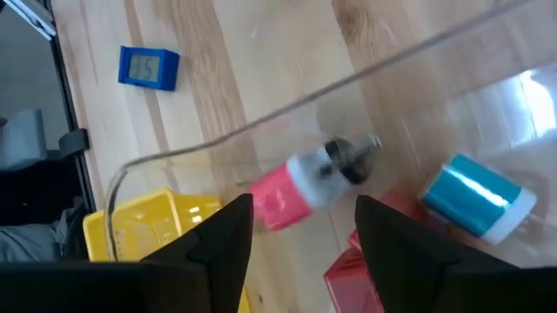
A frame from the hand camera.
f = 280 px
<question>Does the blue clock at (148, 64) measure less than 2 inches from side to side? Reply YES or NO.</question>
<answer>YES</answer>
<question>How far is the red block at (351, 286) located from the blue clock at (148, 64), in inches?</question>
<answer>9.5 inches</answer>
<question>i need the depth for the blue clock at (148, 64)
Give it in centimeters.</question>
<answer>25.4 centimeters</answer>
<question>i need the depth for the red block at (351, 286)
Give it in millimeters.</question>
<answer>136 millimeters</answer>
